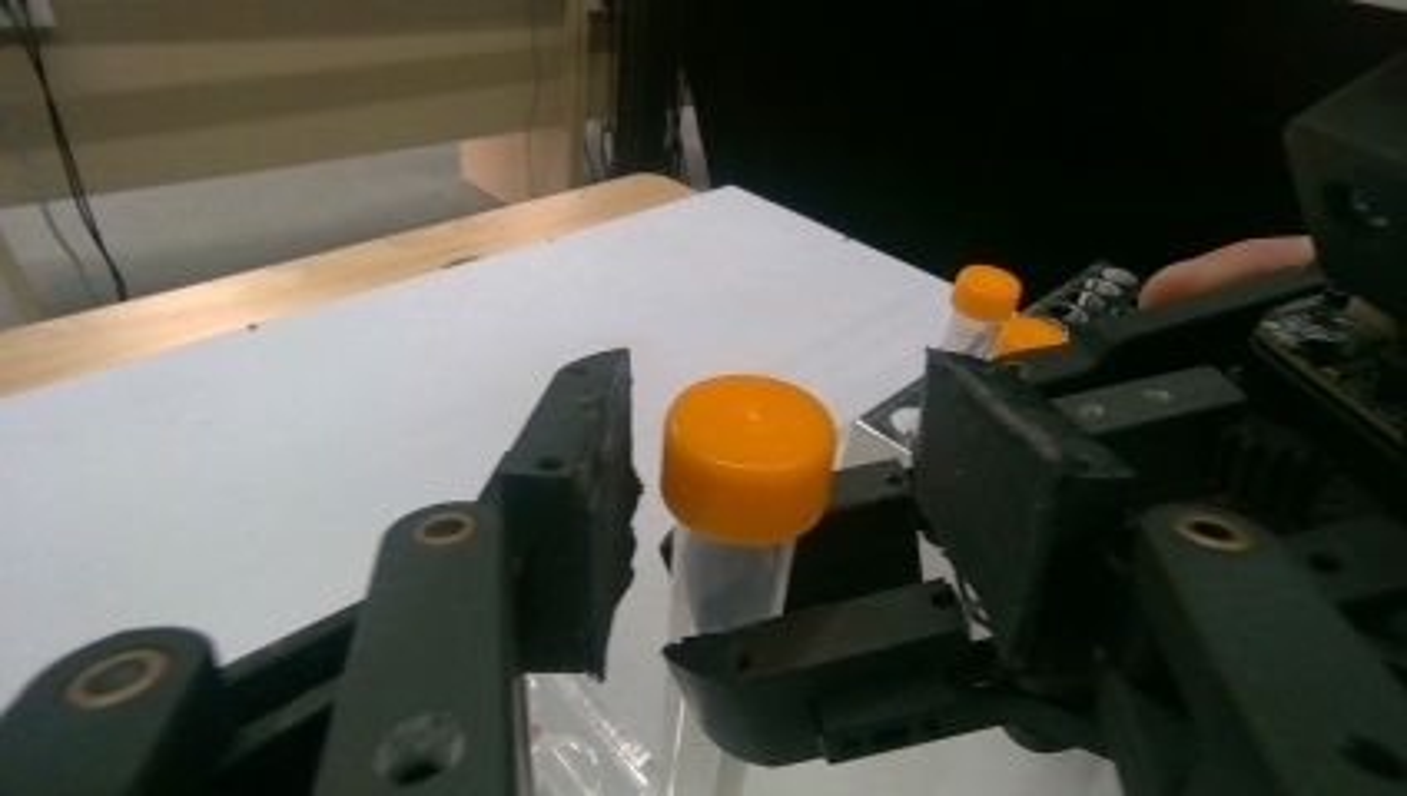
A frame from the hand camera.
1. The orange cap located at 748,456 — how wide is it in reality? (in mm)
20 millimeters
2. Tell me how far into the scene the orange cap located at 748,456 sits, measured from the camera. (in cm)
8.5 centimeters
